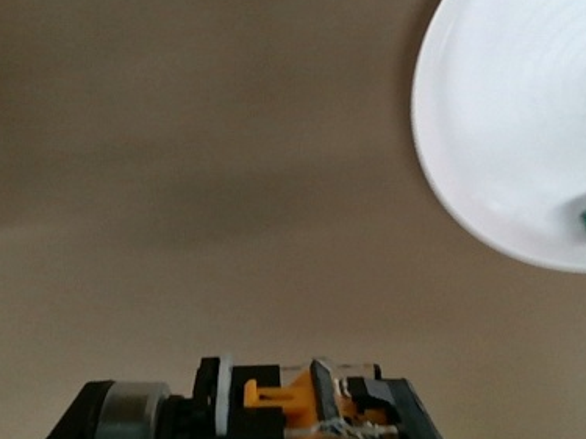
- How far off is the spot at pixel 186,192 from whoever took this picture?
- 0.324 m.
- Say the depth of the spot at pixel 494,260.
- 0.328 m.
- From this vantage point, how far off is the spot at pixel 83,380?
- 0.413 m.
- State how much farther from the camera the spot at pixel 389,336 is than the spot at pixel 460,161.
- 0.075 m.
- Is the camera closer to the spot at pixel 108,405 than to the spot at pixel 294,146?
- Yes.
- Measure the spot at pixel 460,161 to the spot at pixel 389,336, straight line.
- 0.125 m.
